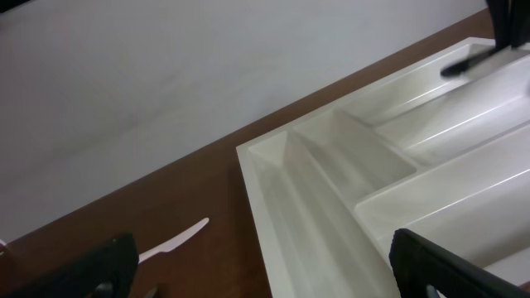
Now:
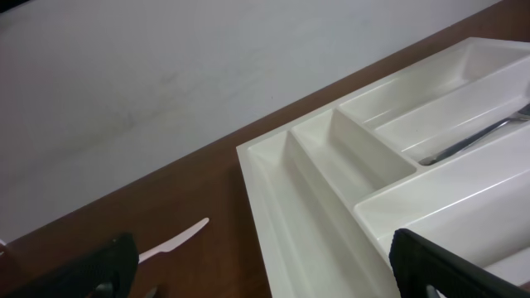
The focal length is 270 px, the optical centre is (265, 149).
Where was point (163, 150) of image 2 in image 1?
[163, 150]
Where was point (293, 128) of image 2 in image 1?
[294, 128]
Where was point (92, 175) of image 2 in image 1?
[92, 175]
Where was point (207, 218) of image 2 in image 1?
[207, 218]
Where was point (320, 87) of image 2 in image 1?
[320, 87]
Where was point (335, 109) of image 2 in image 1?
[335, 109]
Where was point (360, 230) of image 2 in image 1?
[360, 230]
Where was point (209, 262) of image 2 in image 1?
[209, 262]
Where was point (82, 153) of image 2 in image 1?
[82, 153]
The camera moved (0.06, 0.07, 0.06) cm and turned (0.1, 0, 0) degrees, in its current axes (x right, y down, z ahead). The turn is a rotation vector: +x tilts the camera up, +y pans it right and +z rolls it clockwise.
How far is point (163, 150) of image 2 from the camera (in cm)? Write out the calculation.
In image 1: (163, 150)
Lens distortion: small
Corrected for the turn = (163, 150) rotated by (-0.1, 0, 0) degrees = (163, 150)
Disparity in x = 163 - 163 = 0 px, too small to triangulate
Depth ≈ 61.2 cm
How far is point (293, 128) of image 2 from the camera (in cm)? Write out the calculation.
In image 1: (294, 128)
Lens distortion: small
Corrected for the turn = (294, 128) rotated by (-0.1, 0, 0) degrees = (294, 128)
Disparity in x = 294 - 293 = 1 px, too small to triangulate
Depth ≈ 43.2 cm
